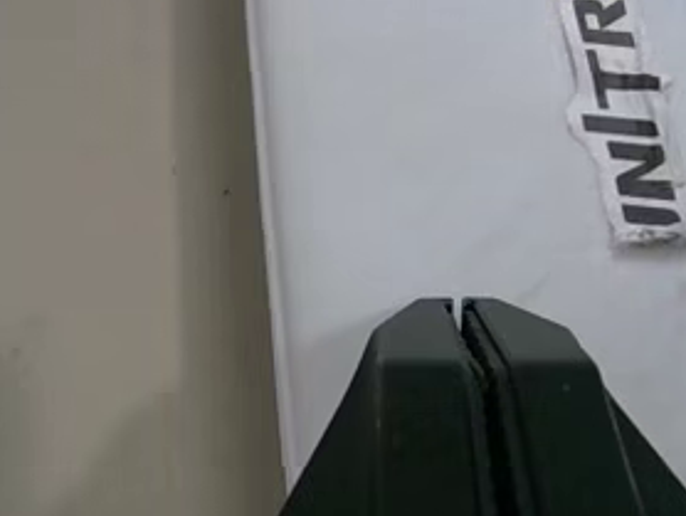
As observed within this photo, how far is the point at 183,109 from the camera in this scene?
14.0 cm

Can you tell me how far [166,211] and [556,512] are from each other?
83 millimetres

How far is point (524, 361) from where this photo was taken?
2.99 inches

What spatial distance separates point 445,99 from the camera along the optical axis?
0.388 feet

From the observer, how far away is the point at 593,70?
121mm

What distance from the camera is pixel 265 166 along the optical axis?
4.68 inches

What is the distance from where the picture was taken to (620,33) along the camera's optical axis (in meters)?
0.124

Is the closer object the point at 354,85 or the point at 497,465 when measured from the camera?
the point at 497,465

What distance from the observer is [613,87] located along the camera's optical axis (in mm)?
120

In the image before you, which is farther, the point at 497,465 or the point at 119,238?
the point at 119,238

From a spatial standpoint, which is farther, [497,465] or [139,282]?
[139,282]

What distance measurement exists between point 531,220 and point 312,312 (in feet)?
0.090

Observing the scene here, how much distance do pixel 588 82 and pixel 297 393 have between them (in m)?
0.054

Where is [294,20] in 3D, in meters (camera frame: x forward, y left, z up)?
(0.126, 0.006, 0.030)

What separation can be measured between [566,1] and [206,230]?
56 mm

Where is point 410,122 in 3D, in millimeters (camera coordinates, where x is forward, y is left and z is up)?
(117, -8, 16)

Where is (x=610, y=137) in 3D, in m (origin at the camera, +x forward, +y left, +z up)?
(0.117, -0.032, 0.015)

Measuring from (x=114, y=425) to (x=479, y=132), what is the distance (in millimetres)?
57

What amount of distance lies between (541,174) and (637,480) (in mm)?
53

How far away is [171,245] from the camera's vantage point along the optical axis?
13.0cm

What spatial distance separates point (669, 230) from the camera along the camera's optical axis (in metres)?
0.112
